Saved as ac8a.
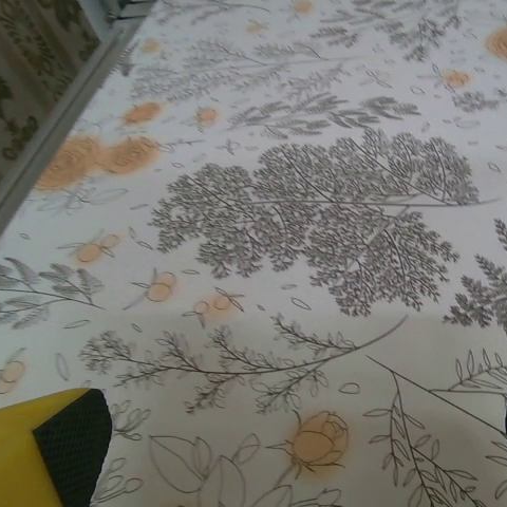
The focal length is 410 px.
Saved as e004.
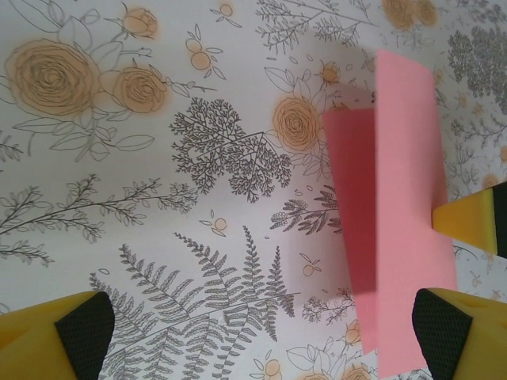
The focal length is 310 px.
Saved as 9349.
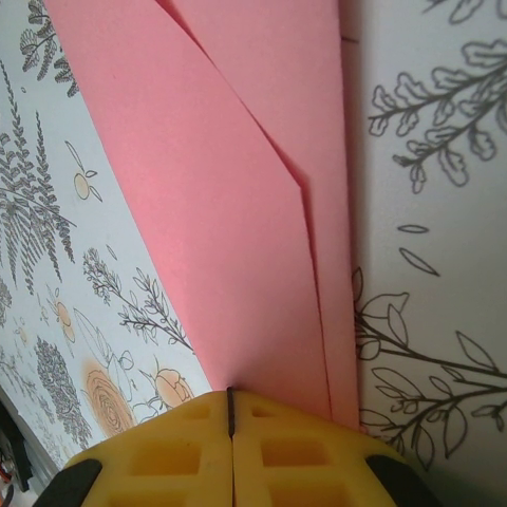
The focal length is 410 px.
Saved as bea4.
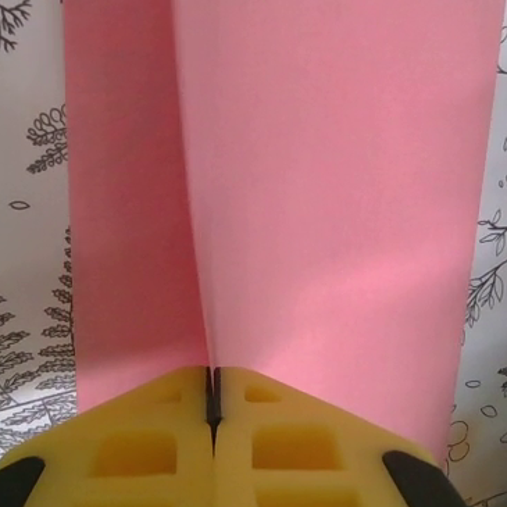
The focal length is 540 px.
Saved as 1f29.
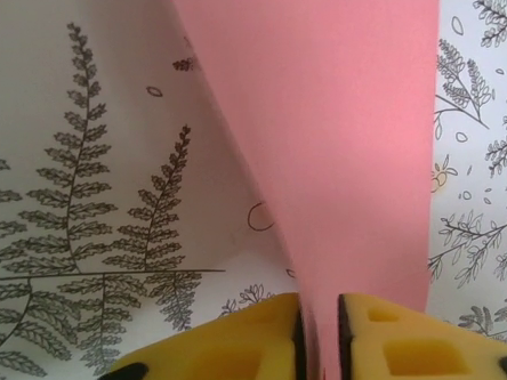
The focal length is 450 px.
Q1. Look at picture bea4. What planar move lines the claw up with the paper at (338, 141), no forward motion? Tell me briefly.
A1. Go 2.6 cm right and 3.3 cm up.

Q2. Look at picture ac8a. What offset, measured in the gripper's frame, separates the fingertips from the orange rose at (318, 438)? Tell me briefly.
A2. That's 0.5 cm right, 4.4 cm down and 2.8 cm forward.

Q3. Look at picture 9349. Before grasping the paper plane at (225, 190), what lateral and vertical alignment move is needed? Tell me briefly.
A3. Move the gripper 0.2 cm left and 5.1 cm up.

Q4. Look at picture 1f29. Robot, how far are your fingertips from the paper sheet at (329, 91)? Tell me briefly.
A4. 5.2 cm from the fingertips.

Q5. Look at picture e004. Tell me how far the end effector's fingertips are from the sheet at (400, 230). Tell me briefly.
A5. About 12.2 cm straight-line.

